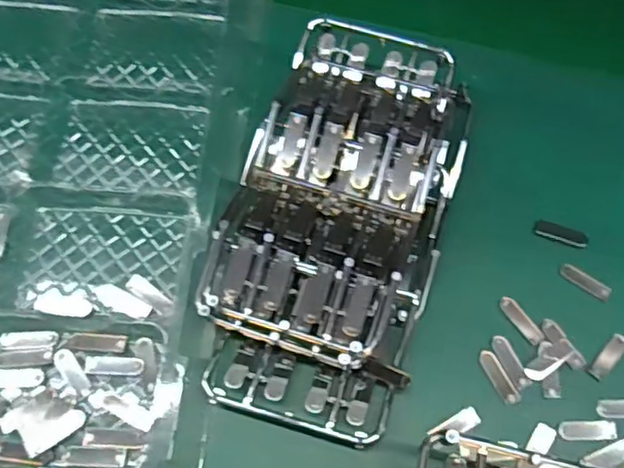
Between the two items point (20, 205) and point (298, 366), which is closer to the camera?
point (298, 366)

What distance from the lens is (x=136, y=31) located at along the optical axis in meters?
0.390

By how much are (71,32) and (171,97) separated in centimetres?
8.0

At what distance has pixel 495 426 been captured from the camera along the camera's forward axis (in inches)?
11.12

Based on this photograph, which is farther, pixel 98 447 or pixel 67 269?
pixel 67 269

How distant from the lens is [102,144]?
1.169 ft

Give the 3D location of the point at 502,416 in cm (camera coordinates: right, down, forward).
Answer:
(9.3, 8.9, 28.5)

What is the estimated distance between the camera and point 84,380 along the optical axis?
0.299 m

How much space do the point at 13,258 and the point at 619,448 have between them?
12.62 inches

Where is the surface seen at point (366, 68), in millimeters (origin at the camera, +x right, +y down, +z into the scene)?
(32, -93, 340)

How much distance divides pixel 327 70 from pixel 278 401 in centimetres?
17.8

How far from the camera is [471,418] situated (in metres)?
0.284

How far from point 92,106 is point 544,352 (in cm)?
28.9

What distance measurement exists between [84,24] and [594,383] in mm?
363

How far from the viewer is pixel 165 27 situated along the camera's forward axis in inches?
15.29

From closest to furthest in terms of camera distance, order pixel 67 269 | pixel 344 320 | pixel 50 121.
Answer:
pixel 344 320 < pixel 67 269 < pixel 50 121

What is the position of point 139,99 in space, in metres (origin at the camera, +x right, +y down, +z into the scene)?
(-0.101, -0.080, 0.370)

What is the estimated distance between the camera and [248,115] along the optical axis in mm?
357

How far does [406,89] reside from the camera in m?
0.331

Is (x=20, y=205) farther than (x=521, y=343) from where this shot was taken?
Yes

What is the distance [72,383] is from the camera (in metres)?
0.297

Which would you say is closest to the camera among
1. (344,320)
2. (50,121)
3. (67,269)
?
(344,320)

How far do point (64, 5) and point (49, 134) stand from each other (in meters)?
0.093
